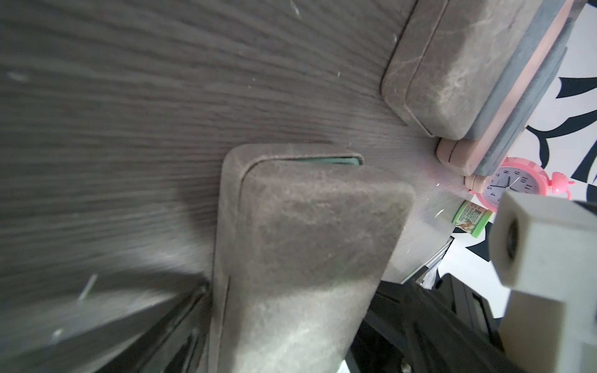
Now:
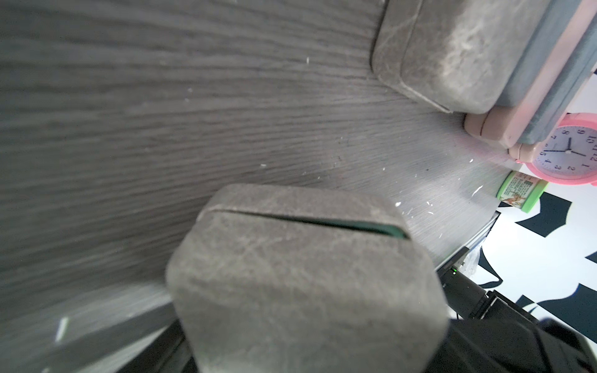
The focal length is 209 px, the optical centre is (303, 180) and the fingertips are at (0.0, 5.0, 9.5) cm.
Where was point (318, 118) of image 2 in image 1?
[337, 123]
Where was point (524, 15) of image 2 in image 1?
[491, 71]
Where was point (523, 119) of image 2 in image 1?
[480, 153]
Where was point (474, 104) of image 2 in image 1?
[454, 131]
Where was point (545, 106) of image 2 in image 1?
[495, 145]
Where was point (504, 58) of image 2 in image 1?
[476, 99]
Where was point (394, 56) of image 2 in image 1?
[401, 83]
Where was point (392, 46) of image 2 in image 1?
[401, 76]
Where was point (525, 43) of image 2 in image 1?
[489, 91]
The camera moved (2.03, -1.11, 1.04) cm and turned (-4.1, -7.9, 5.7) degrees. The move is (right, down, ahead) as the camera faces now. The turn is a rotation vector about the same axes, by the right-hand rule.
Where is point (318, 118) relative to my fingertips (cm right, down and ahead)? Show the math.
In image 1: (337, 123)
Lens distortion: small
Corrected for the turn = (337, 123) rotated by (4.1, 7.9, -5.7) degrees = (362, 100)
Shift in x = 362 - 318 = 44 px
Pixels from centre = 362 - 303 = 59 px
Depth = (focal length * move right - pixels from centre * move ahead) / shift = (209 * 2.03 - 59 * 1.04) / 44 = (424.27 - 61.36) / 44 = 362.91 / 44 = 8.2 cm
Right of the camera = (x - centre x) * depth / focal length = (318 - 303) * 8.2 / 209 = 0.6 cm
Down from the camera = (y - centre y) * depth / focal length = (118 - 180) * 8.2 / 209 = -2.4 cm
Offset = (right, down, depth) - fingertips = (0.6, -2.4, 8.2) - (0.0, 5.0, 9.5) = (0.6, -7.4, -1.3) cm
Between the fingers? no
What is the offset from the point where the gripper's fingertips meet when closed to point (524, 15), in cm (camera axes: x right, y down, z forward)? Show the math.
In image 1: (491, 71)
Lens distortion: small
Corrected for the turn = (491, 71) rotated by (4.1, 7.9, -5.7) degrees = (547, 8)
Shift in x = 547 - 524 = 23 px
Pixels from centre = 547 - 303 = 244 px
Depth = (focal length * move right - pixels from centre * move ahead) / shift = (209 * 2.03 - 244 * 1.04) / 23 = (424.27 - 253.76) / 23 = 170.51 / 23 = 7.4 cm
Right of the camera ≈ 7.9 cm
Down from the camera ≈ -5.5 cm
Offset = (right, down, depth) - fingertips = (7.9, -5.5, 7.4) - (0.0, 5.0, 9.5) = (7.9, -10.5, -2.1) cm
Between the fingers? no
